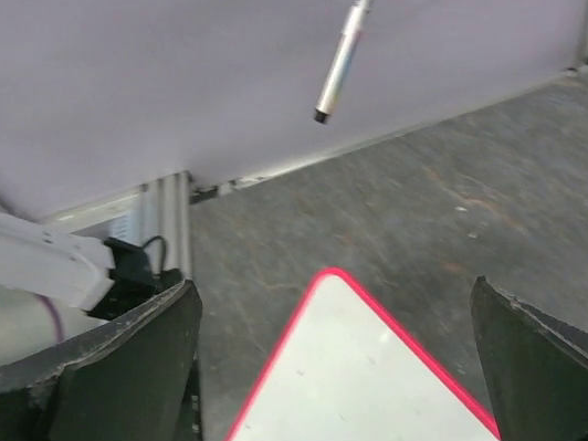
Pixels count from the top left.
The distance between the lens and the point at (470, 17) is 72 cm.
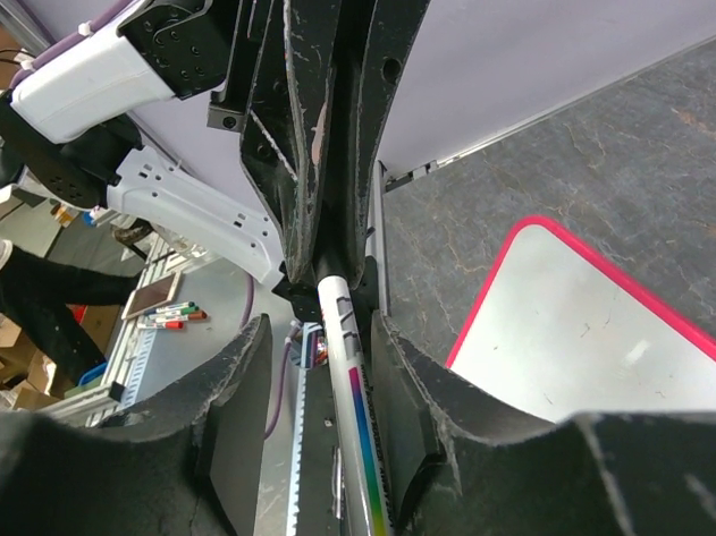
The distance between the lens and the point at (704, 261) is 45 cm.
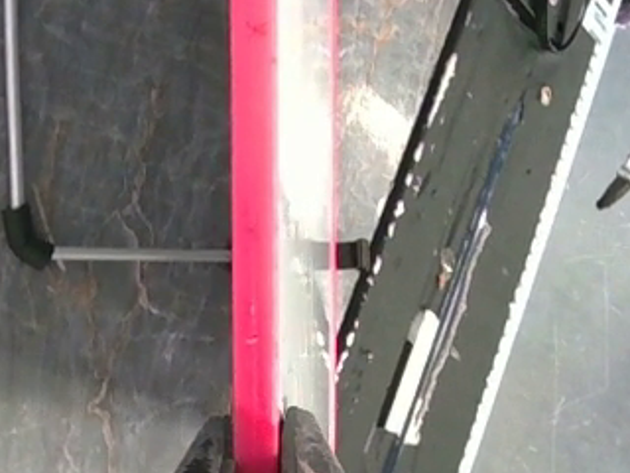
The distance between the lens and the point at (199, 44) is 37 cm.
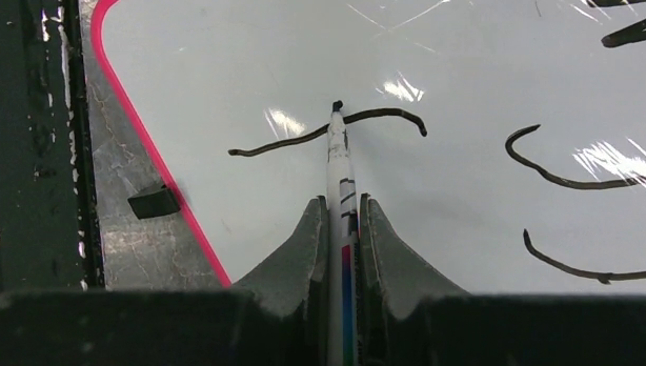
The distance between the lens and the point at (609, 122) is 15 cm.
